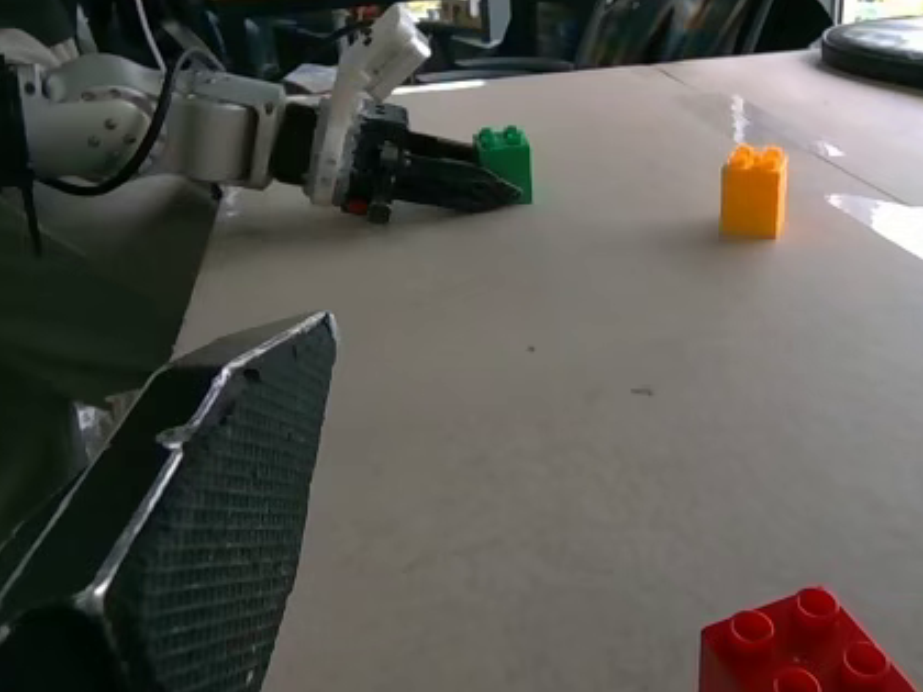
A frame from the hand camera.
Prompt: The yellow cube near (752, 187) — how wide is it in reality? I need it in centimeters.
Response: 3.2

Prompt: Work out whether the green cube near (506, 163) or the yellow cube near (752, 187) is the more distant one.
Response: green cube

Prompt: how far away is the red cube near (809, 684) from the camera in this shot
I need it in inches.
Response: 6.4

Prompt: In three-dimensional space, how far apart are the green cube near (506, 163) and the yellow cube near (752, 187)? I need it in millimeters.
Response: 146

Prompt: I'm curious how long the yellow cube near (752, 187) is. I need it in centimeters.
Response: 4.8

